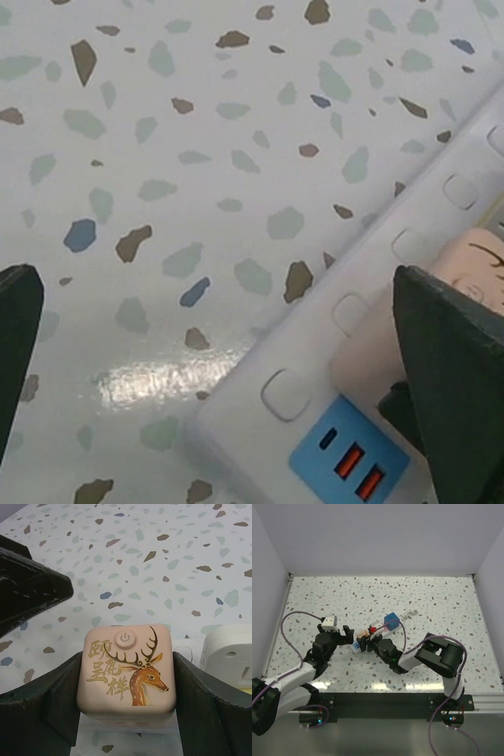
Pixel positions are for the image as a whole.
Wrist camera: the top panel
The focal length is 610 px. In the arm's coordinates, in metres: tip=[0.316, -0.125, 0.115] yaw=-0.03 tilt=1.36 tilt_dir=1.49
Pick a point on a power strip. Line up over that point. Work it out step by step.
Power strip: pixel (395, 254)
Spot straight below the gripper: (169, 371)
Offset right in the picture ≈ 0.091 m
Offset up in the picture ≈ 0.048 m
Picture right, in the arm's axes = (cos(yaw), sin(yaw)) = (cos(-0.03), sin(-0.03)) = (1.000, -0.030)
Picture up, in the arm's axes = (-sin(yaw), cos(yaw)) = (0.030, 1.000)
Move = offset right × picture right + offset up × picture up = 0.091 × (1.000, -0.030) + 0.048 × (0.030, 1.000) = (0.092, 0.045) m
Goal = tip + move = (0.316, -0.125) + (0.092, 0.045) = (0.408, -0.080) m
Length of the move = √(0.092² + 0.045²) = 0.102 m
Already lined up (within 0.02 m)? 0.102 ≥ 0.02, so no
